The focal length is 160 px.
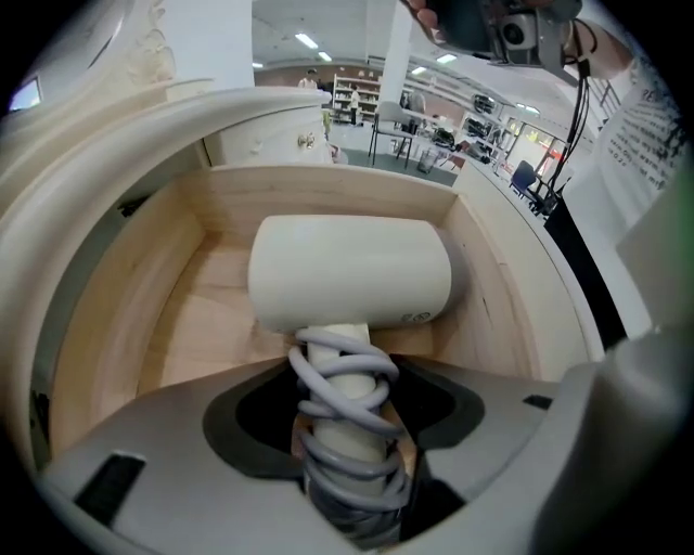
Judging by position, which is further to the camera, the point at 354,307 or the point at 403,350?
the point at 403,350

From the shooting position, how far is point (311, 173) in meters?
0.105

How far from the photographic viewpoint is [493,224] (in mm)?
78

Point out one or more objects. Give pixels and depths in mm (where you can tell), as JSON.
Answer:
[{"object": "open wooden drawer", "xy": [191, 313]}, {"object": "white hair dryer", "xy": [349, 270], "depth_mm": 80}]

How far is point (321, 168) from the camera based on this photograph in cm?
10.2

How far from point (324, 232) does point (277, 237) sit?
26 mm

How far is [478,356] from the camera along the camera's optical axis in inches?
2.84

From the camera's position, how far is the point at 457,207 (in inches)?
4.19

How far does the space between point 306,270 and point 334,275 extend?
1.4 centimetres

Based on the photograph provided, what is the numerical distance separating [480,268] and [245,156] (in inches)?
9.11

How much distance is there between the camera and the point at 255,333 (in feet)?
0.362

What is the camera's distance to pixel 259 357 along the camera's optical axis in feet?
0.336

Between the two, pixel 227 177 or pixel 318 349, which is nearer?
pixel 318 349

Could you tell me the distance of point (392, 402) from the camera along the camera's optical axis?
3.05 inches

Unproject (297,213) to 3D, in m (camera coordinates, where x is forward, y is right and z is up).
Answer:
(0.126, -0.040, 0.053)

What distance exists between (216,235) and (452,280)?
21.5cm

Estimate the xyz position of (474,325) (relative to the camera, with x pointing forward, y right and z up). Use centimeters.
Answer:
(8.1, 7.7, -2.9)
